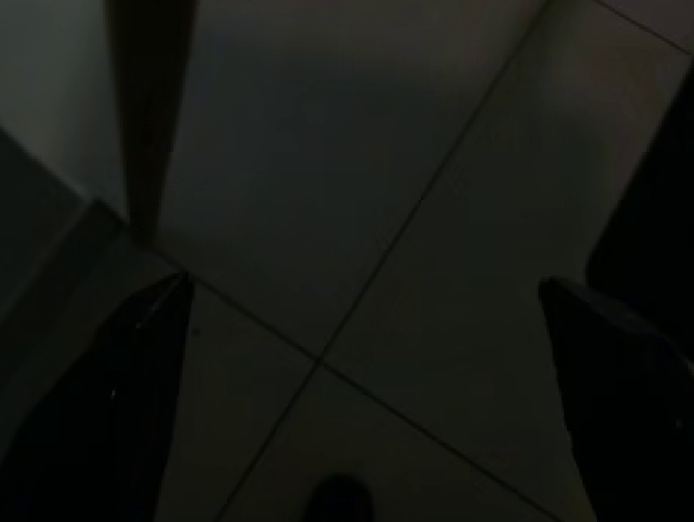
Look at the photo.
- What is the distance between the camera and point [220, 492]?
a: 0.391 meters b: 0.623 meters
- b
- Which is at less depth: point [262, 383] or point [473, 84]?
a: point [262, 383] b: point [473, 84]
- a
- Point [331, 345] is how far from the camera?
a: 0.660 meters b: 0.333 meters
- a
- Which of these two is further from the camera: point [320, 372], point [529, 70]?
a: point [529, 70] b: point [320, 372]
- a
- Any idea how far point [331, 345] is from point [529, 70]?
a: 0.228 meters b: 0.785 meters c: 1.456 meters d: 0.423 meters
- d
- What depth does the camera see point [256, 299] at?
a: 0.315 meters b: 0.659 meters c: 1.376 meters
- b
